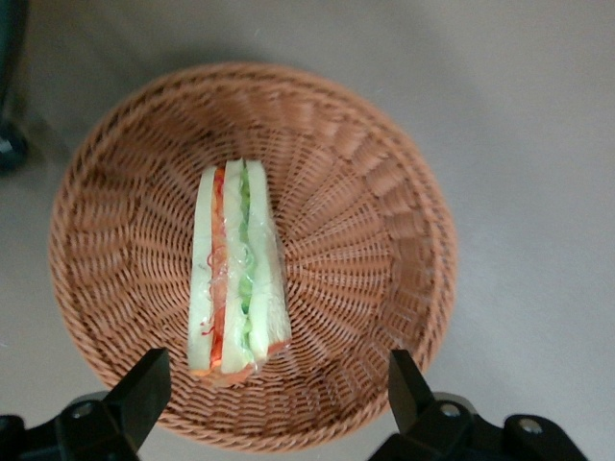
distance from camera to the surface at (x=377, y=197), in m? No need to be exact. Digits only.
0.29
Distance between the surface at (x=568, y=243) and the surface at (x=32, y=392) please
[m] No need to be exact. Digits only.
0.51
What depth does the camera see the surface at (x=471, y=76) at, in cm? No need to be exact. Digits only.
28
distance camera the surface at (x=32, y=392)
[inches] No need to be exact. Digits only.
14
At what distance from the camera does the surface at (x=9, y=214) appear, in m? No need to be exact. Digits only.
0.32
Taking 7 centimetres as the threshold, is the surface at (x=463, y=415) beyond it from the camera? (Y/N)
Y
